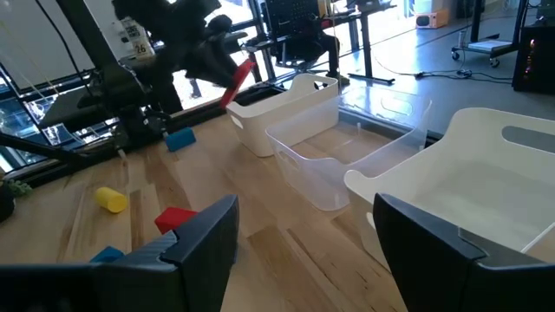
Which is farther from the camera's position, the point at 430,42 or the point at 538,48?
the point at 430,42

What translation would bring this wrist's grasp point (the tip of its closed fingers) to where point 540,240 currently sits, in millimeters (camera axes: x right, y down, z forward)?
(184, 45, 101)

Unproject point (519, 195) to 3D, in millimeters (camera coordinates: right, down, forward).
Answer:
(246, 40, 288)

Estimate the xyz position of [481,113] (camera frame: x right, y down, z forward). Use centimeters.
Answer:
(21.8, -4.8, 30.5)

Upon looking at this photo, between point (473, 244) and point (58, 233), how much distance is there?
55.3 centimetres

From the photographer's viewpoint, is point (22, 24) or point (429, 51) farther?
point (429, 51)

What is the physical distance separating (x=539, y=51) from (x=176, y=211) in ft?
9.670

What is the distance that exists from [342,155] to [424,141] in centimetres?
12.0

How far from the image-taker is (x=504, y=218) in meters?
0.272

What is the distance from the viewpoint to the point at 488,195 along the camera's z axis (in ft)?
0.981

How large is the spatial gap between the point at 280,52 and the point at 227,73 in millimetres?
2273

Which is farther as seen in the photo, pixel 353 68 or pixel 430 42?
pixel 430 42

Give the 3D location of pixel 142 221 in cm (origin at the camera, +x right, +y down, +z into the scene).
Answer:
(-20.7, 9.6, 41.2)

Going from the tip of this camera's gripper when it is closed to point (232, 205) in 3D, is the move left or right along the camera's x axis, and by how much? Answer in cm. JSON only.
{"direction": "left", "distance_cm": 2.7}

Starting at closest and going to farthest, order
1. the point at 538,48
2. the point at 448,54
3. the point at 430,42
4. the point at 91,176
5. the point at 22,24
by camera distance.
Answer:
the point at 91,176 < the point at 538,48 < the point at 22,24 < the point at 448,54 < the point at 430,42

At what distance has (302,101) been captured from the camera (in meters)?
0.481

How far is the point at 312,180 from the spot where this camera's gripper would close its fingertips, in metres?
0.222

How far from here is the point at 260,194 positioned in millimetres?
405

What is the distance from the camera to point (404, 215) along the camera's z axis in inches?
3.32

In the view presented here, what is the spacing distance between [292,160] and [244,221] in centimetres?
10.1

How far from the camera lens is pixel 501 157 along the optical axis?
1.003 ft

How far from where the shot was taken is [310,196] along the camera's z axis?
36.0 centimetres

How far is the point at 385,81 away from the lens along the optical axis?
3.243 metres

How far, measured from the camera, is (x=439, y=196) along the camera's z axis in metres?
0.315

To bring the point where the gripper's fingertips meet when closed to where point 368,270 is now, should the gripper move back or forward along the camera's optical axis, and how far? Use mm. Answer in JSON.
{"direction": "forward", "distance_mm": 152}

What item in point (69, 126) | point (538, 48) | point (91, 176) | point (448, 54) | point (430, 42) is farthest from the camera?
point (430, 42)

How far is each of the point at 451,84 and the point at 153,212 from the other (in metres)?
3.142
